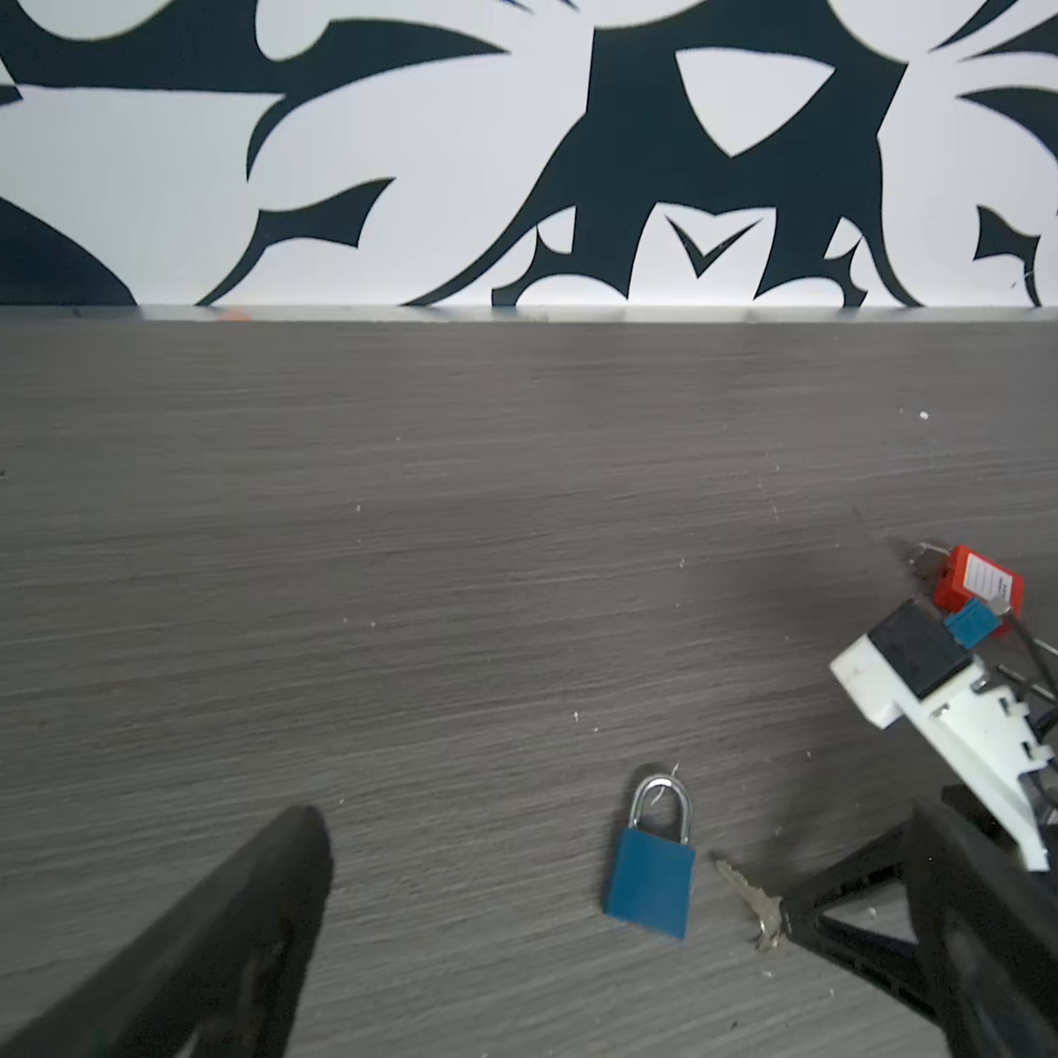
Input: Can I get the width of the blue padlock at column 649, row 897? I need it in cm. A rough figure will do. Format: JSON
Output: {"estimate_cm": 4}
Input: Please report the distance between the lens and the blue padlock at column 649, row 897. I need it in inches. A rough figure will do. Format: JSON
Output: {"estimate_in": 11}
